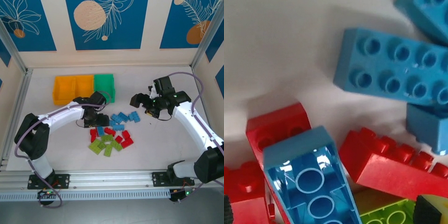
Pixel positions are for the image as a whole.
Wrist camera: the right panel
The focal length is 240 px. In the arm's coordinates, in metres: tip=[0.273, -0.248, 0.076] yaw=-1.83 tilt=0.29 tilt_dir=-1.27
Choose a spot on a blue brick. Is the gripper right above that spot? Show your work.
Blue brick: pixel (317, 206)
Spot straight below the gripper: (312, 185)
Error right in the image ≈ 0.003 m
Error up in the image ≈ -0.016 m
Image right, in the arm's axes = (cos(yaw), sin(yaw)) = (cos(-1.83), sin(-1.83)) = (-0.256, -0.967)
Image up, in the arm's axes = (-sin(yaw), cos(yaw)) = (0.967, -0.256)
Move = error right * image right + error up * image up = 0.003 * (-0.256, -0.967) + (-0.016) * (0.967, -0.256) = (-0.016, 0.001) m
New position = tip + move = (0.273, -0.248) + (-0.016, 0.001) = (0.257, -0.247) m
Length of the move = sqrt((-0.016)^2 + 0.001^2) = 0.016 m
Lined up (within 0.02 m)? 0.016 < 0.02, so yes
